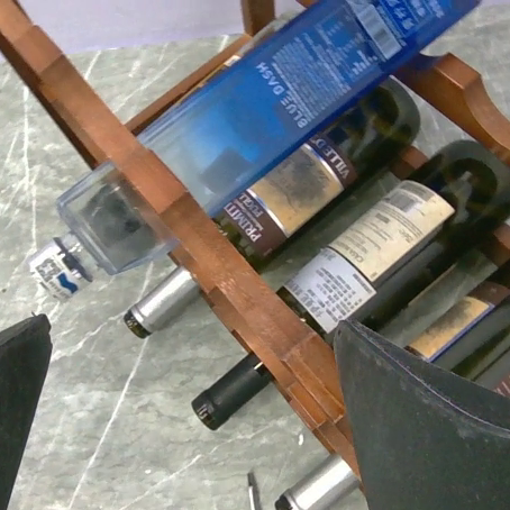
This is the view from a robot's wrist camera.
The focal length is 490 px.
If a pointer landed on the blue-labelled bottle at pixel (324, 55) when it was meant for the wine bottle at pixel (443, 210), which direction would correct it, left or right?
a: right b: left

a

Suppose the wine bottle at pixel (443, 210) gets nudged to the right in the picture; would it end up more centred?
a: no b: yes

a

